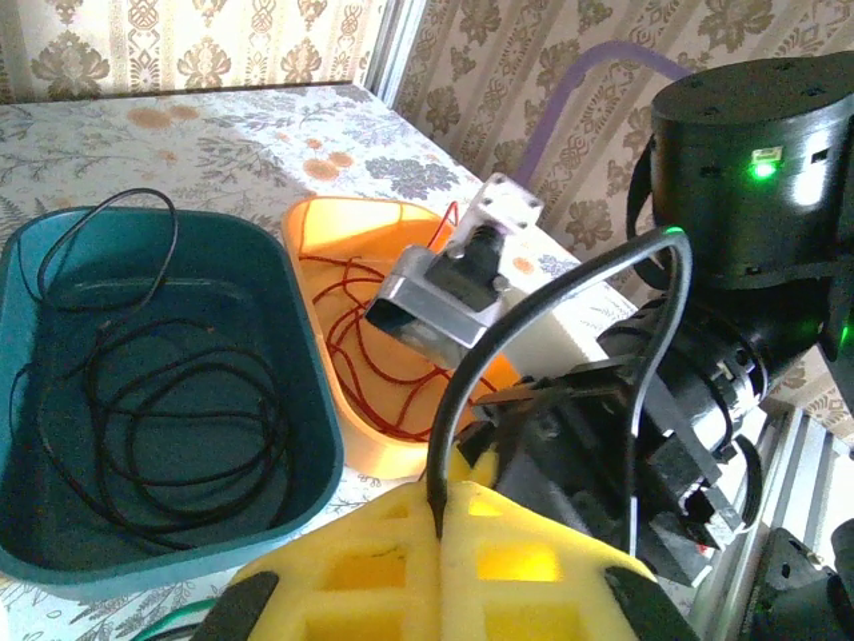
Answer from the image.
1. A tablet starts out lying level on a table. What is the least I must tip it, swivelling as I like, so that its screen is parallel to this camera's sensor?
48 degrees
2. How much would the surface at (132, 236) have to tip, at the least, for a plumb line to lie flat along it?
8 degrees
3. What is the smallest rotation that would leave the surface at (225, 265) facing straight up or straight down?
83 degrees
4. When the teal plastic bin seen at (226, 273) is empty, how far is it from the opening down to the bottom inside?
64 mm
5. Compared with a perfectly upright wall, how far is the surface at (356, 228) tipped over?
7 degrees
